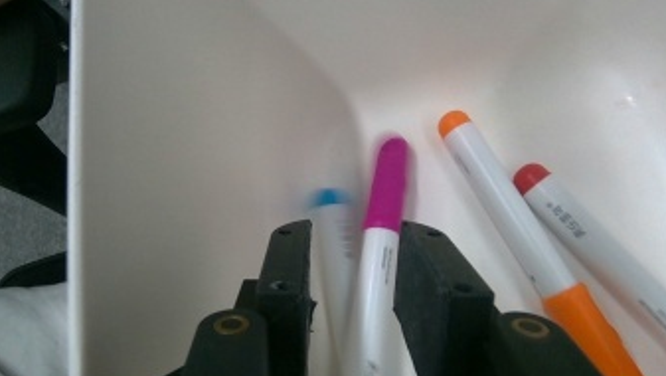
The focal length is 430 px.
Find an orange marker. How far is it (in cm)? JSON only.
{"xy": [526, 254], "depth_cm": 17.3}
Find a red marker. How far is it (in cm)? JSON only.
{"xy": [619, 278], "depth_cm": 16.3}
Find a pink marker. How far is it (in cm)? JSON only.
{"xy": [378, 232], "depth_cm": 18.4}
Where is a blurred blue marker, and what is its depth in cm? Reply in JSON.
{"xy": [329, 212], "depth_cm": 18.8}
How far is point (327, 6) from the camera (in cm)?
15.0
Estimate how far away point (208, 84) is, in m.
0.118
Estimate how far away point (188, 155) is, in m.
0.088
